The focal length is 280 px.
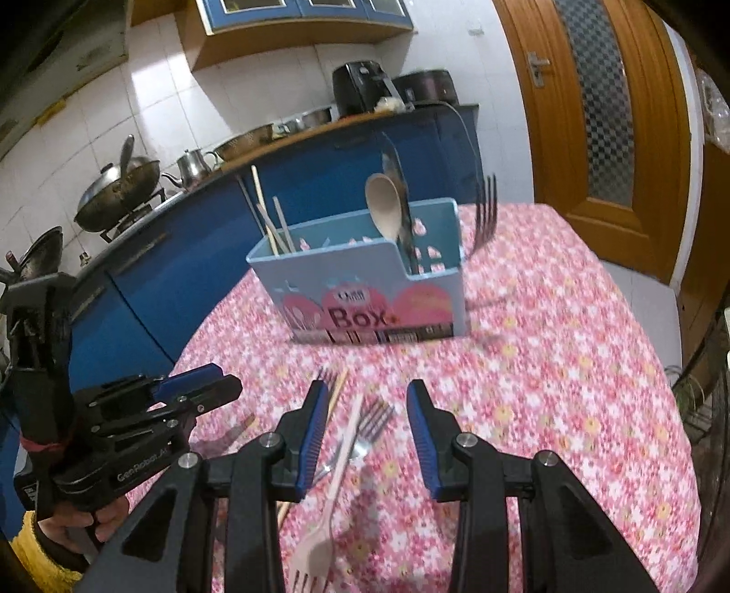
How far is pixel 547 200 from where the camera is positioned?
1128 mm

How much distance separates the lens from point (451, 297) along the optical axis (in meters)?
0.225

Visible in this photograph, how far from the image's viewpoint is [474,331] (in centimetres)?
25.4

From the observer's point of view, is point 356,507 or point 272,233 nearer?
point 356,507

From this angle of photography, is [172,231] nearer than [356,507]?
No

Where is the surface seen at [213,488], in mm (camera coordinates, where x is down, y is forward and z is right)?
(51, 63, -45)

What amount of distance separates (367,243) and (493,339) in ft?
0.452

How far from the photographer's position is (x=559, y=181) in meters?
1.013

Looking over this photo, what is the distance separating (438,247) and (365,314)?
3.69 inches

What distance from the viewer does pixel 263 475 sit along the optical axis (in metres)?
0.062

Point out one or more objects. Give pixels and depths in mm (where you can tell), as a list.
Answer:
- beige plastic fork (336,479): 173 mm
- wooden door (593,114)
- wok (119,187)
- metal fork (485,215)

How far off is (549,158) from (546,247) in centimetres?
114.6

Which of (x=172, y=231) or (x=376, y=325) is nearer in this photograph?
(x=376, y=325)

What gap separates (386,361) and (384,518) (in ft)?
0.452

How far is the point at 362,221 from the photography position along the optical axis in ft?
0.837

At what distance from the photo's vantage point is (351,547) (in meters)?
0.133

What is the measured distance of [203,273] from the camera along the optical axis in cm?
58.2

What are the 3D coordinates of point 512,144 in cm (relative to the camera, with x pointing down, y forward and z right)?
(-88.8, 109.2, 75.2)
